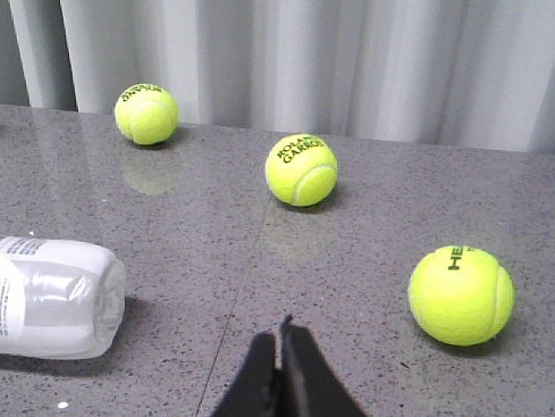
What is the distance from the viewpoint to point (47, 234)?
48.1 cm

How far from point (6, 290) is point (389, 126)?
0.481 meters

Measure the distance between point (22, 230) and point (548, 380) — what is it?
42.5 cm

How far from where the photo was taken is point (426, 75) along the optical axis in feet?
2.101

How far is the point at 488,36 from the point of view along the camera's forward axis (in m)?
0.630

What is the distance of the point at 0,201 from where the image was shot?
0.524m

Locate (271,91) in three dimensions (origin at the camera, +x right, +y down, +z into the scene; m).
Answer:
(-0.007, -0.143, 0.685)

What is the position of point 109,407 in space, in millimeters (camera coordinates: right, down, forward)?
(-100, 118, 331)

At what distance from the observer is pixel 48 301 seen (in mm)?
328

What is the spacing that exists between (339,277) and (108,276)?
181 millimetres

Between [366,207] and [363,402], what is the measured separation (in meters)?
0.233

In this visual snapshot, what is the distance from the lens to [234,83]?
69.3 centimetres

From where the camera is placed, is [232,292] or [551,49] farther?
[551,49]

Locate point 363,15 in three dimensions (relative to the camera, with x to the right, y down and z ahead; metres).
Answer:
(0.096, -0.215, 0.632)

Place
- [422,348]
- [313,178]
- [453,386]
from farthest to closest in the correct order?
[313,178], [422,348], [453,386]

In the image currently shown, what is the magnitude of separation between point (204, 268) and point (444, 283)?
7.39 inches

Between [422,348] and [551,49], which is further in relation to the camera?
[551,49]

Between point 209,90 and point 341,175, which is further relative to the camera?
point 209,90

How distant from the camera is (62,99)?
739 mm

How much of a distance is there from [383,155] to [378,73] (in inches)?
3.93

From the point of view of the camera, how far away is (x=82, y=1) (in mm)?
651

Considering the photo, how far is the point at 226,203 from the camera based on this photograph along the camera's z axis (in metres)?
0.533

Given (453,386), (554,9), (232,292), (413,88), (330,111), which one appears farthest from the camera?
(330,111)
